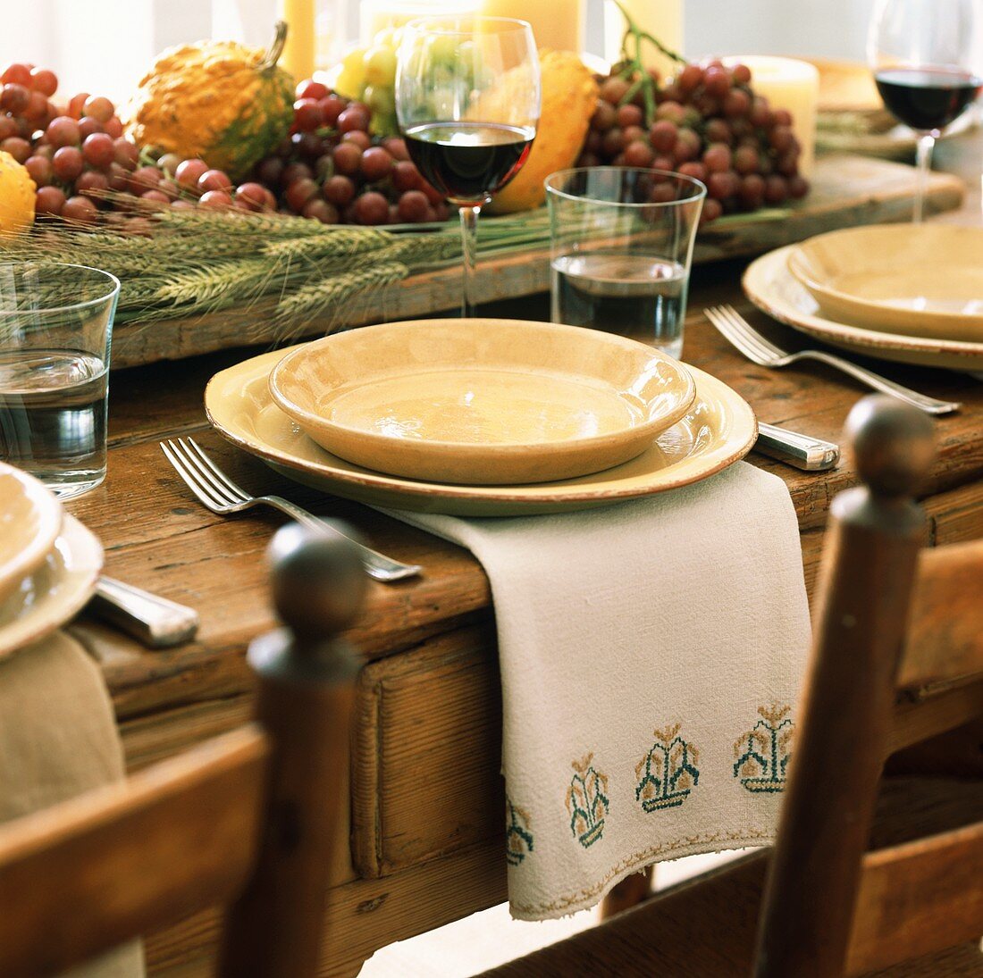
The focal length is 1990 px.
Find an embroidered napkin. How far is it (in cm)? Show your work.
Position in the image: (642, 679)
Edges: (580, 907), (694, 487)
Span in pixels = √((694 - 580)² + (907 - 487)²) = 435 px
Real span ≈ 21.3 cm
Depth = focal length × real span / span in pixels = 1990 × 21.3 / 435 = 97.4 cm
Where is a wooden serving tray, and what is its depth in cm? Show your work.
Position in the image: (531, 272)
Edges: (112, 355), (961, 184)
Span in pixels = √((961 - 112)² + (355 - 184)²) = 866 px
Real span ≈ 56.8 cm
Depth = focal length × real span / span in pixels = 1990 × 56.8 / 866 = 130.5 cm
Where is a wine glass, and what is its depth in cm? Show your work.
Position in the image: (467, 110)
Edges: (467, 16), (470, 313)
Span in pixels = √((470 - 467)² + (313 - 16)²) = 297 px
Real span ≈ 17.1 cm
Depth = focal length × real span / span in pixels = 1990 × 17.1 / 297 = 114.6 cm
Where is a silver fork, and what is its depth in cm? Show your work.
Position in the image: (241, 499)
Edges: (160, 447), (412, 576)
Span in pixels = √((412 - 160)² + (576 - 447)²) = 283 px
Real span ≈ 14.3 cm
Depth = focal length × real span / span in pixels = 1990 × 14.3 / 283 = 100.6 cm
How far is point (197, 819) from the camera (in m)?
0.66
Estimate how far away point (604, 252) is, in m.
1.19
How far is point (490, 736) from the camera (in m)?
0.98
